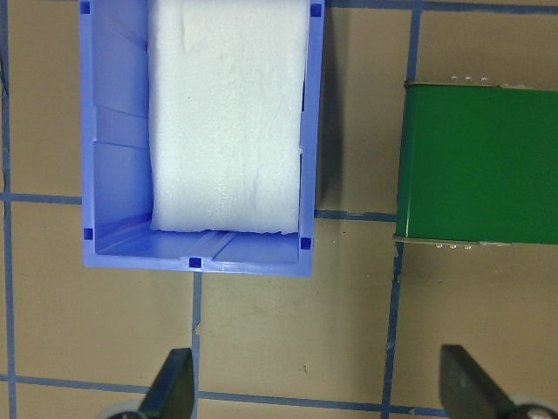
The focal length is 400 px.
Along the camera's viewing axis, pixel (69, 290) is 501 millimeters out.
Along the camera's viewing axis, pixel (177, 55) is 434 millimeters out.
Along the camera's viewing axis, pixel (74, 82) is 472 millimeters out.
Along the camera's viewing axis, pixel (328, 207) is 474 millimeters out.
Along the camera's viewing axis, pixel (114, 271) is 495 millimeters out.
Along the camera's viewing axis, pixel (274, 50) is 429 millimeters out.
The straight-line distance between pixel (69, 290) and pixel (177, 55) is 314 millimeters.
